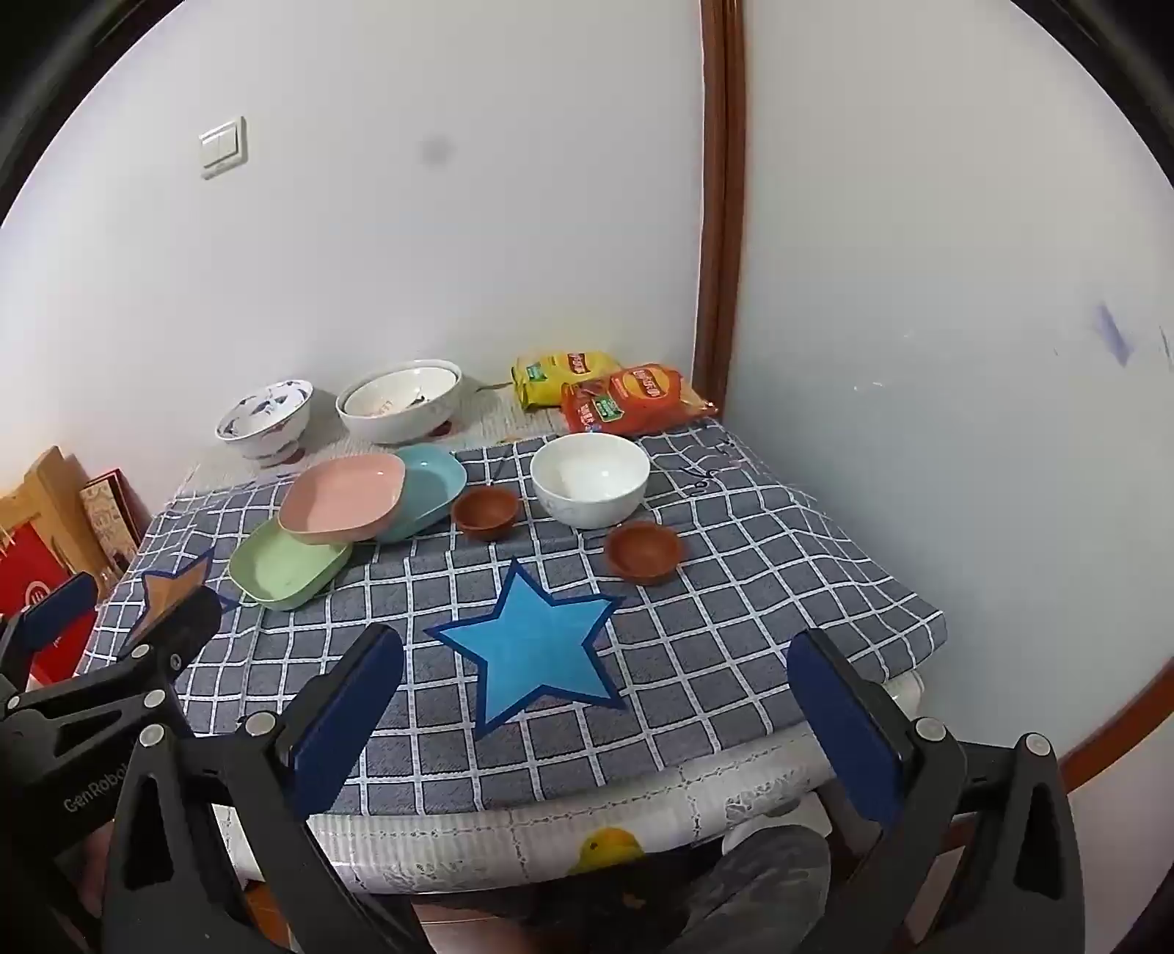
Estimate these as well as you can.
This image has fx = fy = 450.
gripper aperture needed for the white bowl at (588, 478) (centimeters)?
11.7 cm

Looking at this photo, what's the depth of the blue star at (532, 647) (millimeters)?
356 mm

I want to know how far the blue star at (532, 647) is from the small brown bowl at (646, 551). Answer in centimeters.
14.3 cm

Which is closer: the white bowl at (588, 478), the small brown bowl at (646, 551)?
the small brown bowl

